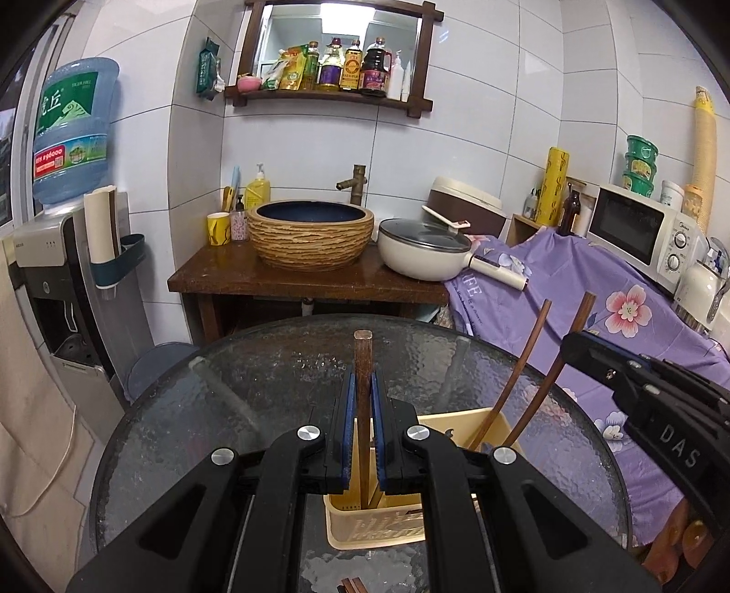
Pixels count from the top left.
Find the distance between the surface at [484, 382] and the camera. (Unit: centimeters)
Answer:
approximately 45.0 centimeters
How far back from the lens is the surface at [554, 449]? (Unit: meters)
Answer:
approximately 0.321 meters
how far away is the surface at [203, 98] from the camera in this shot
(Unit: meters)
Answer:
approximately 0.588 meters
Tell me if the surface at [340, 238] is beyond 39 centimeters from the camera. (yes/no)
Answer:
yes
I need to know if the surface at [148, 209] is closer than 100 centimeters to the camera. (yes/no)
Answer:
yes
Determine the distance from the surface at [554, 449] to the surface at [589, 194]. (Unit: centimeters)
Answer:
approximately 100.3 centimeters
